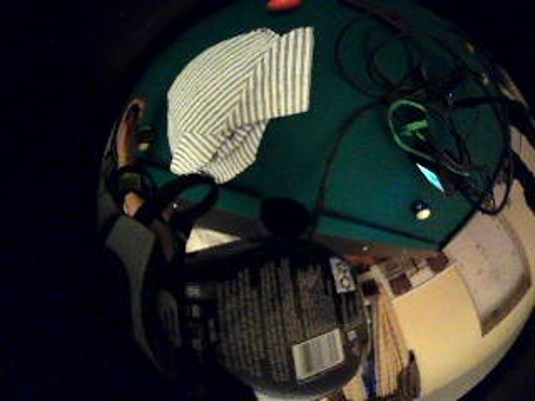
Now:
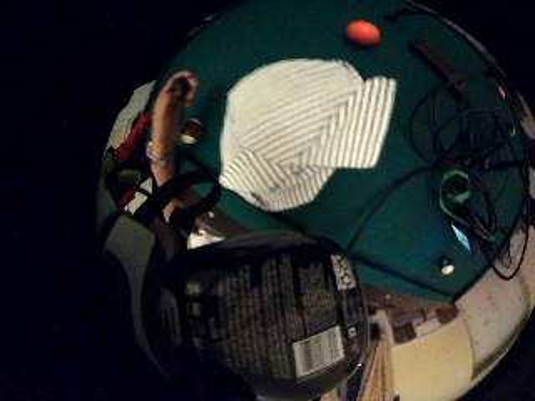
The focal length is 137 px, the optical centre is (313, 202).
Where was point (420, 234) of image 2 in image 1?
[384, 178]
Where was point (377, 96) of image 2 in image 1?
[294, 44]
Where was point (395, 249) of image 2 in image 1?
[358, 197]
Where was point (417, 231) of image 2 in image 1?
[379, 174]
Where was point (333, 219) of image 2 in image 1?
[280, 174]
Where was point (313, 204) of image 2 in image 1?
[258, 163]
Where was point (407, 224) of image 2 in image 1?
[364, 168]
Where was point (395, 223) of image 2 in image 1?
[349, 167]
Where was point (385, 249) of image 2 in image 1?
[347, 198]
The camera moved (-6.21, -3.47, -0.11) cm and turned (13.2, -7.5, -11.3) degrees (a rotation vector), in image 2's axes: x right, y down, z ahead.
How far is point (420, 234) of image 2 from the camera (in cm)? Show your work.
Same point in image 1: (384, 178)
Lens distortion: too large to triangulate
Depth by eye ≈ 25.4 cm
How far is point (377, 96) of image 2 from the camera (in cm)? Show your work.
Same point in image 1: (294, 44)
Lens distortion: too large to triangulate
Depth by eye ≈ 14.8 cm
